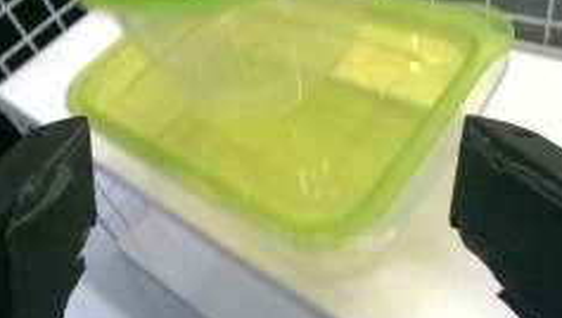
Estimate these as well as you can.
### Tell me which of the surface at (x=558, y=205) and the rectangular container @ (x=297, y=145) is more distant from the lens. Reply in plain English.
Between the surface at (x=558, y=205) and the rectangular container @ (x=297, y=145), the one lying at greater depth is the rectangular container @ (x=297, y=145).

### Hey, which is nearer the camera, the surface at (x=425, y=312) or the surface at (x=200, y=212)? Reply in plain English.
Comparing the surface at (x=425, y=312) with the surface at (x=200, y=212), the nearer to the camera is the surface at (x=425, y=312).

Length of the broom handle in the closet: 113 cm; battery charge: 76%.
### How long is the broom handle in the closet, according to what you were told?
The broom handle is 113 cm long.

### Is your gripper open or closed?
My gripper is open.

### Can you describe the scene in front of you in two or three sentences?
A clear plastic container with a bright green, translucent lid sits on a white surface between my two dark gripper fingers. Another clear container with a green edge is partly visible at the top of the view. Part of a wire grid shows in the background.

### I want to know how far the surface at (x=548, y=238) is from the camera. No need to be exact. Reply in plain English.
Relative to the camera, the surface at (x=548, y=238) sits at a depth of 79 millimeters.

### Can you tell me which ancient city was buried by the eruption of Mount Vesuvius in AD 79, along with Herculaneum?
Pompeii was buried by the eruption of Mount Vesuvius in AD 79.

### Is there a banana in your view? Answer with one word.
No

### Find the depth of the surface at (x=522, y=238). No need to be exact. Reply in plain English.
Along the camera's viewing axis, the surface at (x=522, y=238) is 85 millimeters out.

